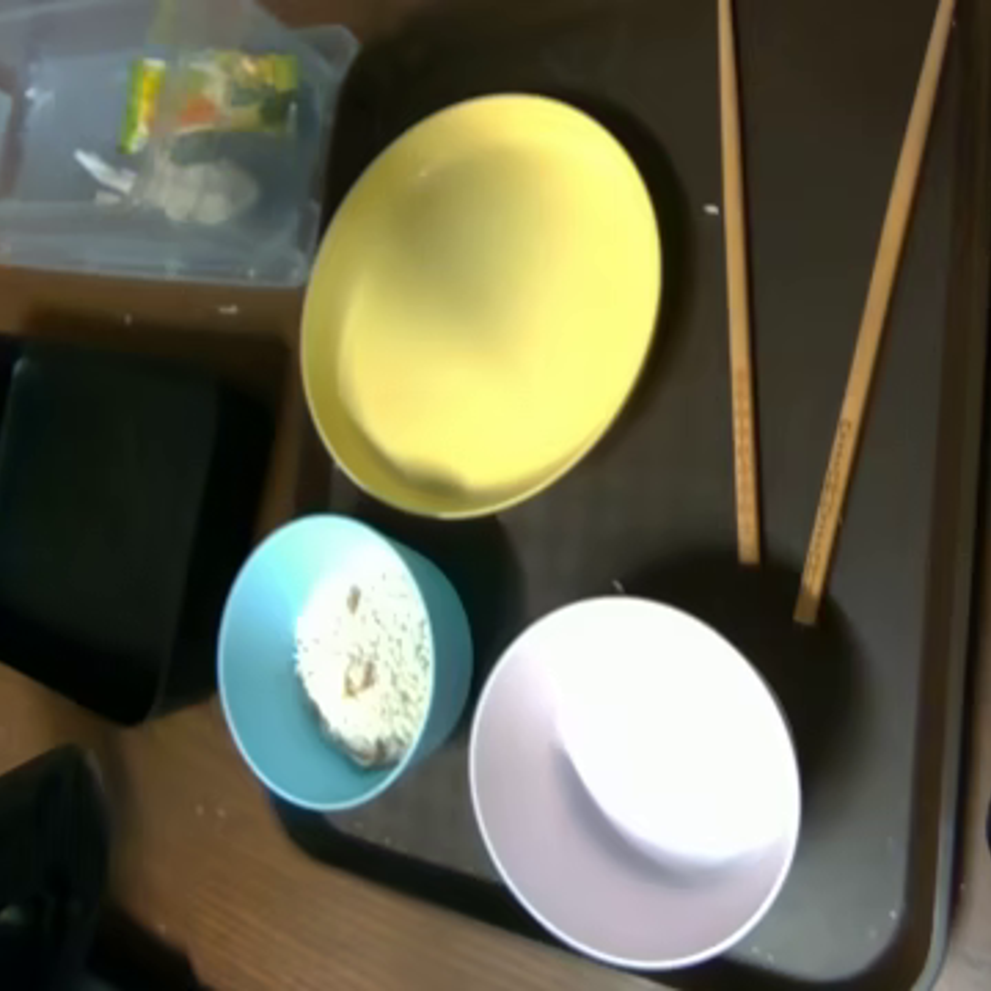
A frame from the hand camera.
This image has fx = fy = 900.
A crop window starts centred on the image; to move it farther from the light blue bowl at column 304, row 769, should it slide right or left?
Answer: Right.
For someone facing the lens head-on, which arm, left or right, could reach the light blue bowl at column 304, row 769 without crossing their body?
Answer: Right.
